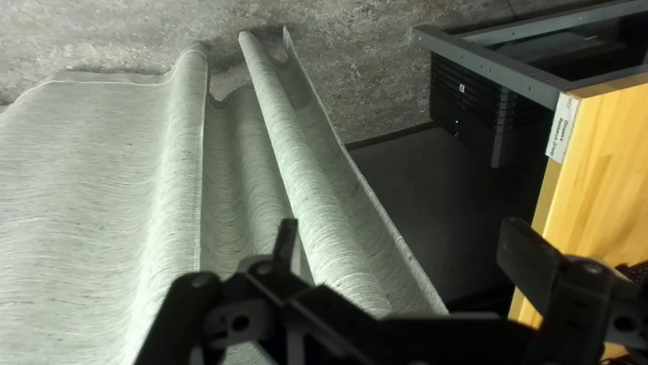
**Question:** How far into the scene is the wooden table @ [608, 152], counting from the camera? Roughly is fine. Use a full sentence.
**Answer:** From the lens, the wooden table @ [608, 152] is about 84 cm away.

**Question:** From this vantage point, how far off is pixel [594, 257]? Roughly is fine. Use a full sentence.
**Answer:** Pixel [594, 257] lies at roughly 106 cm from the camera.

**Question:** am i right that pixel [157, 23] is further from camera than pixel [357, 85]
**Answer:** No

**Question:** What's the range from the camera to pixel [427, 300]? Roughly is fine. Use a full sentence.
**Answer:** Looking through the camera, pixel [427, 300] is about 35 cm away.

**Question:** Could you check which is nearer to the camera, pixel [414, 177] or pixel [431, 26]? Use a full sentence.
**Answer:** When pixel [414, 177] and pixel [431, 26] are compared by distance to the camera, the closer is pixel [431, 26].

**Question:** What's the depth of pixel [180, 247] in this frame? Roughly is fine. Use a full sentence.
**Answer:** The depth of pixel [180, 247] is 43 cm.

